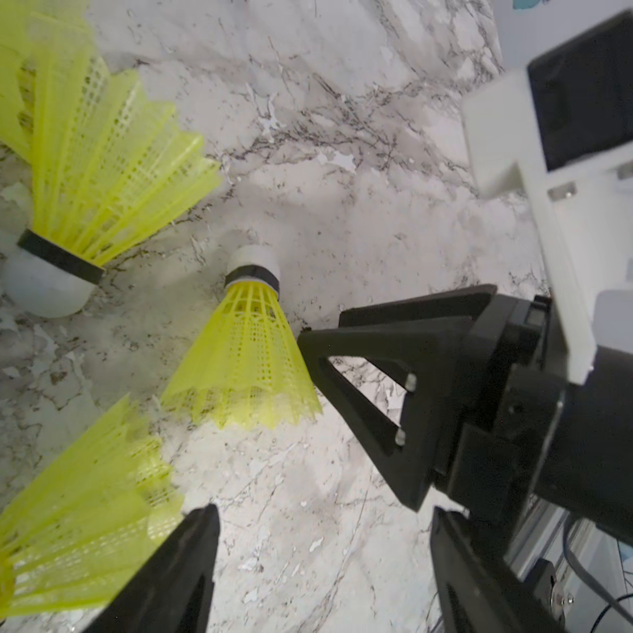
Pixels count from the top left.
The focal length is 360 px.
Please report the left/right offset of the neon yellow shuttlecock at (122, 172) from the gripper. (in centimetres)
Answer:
left: 7.0 centimetres
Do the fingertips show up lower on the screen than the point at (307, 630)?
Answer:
no
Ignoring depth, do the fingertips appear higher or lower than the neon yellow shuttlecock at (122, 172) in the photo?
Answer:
lower
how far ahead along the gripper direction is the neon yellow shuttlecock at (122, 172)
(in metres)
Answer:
0.070 metres
